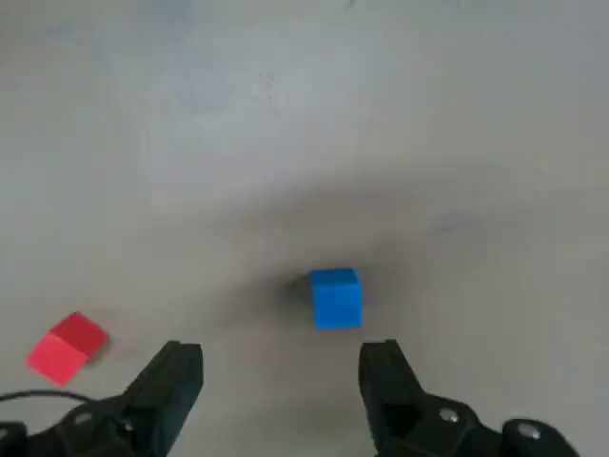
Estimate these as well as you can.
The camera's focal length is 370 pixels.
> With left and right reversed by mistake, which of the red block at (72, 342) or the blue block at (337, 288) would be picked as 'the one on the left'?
The blue block.
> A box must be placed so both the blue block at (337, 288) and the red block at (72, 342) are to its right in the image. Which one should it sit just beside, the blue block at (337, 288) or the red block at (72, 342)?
The red block.
